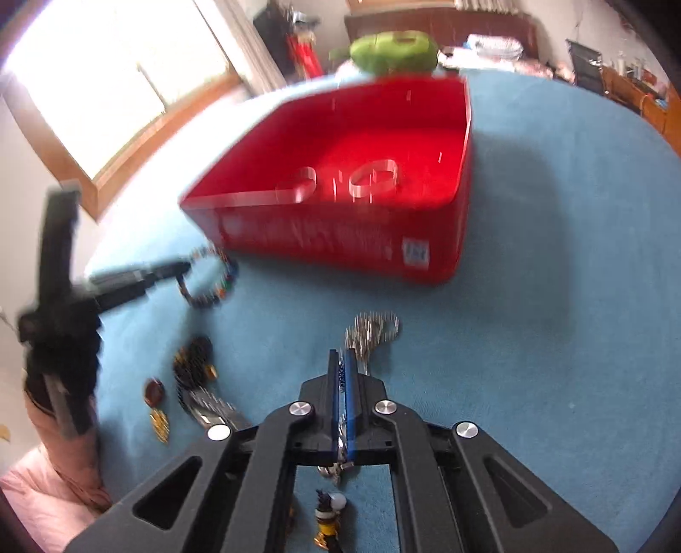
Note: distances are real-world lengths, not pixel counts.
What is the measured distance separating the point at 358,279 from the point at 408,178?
0.370ft

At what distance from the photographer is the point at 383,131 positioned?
0.277 metres

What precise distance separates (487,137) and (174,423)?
417 mm

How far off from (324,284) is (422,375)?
0.305 feet

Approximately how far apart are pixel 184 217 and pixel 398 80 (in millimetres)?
342

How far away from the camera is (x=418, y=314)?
15.4 centimetres

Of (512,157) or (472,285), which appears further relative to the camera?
(512,157)

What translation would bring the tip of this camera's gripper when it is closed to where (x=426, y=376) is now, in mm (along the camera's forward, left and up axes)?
(6, -47, -11)

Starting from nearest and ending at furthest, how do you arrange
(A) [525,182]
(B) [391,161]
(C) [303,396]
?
(C) [303,396] → (A) [525,182] → (B) [391,161]

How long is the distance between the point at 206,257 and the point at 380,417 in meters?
0.249

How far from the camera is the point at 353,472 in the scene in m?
0.119

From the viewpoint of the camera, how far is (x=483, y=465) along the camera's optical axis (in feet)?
0.162

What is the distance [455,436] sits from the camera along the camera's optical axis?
6.2 centimetres

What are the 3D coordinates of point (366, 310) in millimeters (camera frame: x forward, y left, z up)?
(166, -17, -13)

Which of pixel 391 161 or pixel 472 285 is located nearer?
pixel 472 285

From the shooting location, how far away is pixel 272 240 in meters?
0.189

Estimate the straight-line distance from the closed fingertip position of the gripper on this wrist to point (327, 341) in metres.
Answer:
0.037

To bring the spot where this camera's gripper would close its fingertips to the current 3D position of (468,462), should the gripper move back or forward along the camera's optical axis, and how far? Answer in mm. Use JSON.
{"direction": "back", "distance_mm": 78}

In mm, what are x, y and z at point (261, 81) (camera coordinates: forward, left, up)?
(1441, 587, 1574)

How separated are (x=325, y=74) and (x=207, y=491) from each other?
9.087ft

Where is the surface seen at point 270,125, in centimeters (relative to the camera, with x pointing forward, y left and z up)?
(29.0, 9.2, 22.1)

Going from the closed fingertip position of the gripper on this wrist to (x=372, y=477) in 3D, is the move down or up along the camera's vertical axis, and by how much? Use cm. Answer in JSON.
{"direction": "down", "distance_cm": 6.5}

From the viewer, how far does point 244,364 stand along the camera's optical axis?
0.574ft

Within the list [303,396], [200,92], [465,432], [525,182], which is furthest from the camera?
[200,92]

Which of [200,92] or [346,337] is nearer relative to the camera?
[346,337]

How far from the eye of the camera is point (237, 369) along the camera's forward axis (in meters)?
0.175

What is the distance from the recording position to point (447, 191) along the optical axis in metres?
0.196
